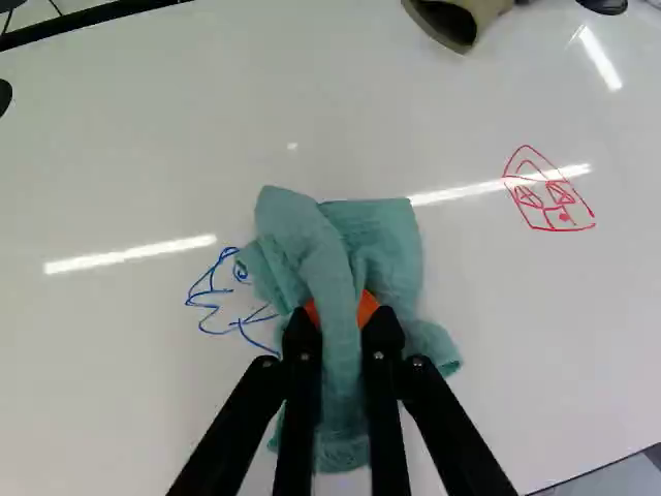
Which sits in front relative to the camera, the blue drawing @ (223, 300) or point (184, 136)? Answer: The blue drawing @ (223, 300).
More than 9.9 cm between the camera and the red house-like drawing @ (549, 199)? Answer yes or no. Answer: Yes.
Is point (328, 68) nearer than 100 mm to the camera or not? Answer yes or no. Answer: No.
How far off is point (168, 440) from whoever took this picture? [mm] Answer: 184 mm.
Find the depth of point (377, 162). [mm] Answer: 251 mm.
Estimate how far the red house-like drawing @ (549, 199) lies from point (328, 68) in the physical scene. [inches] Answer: 10.8 in.
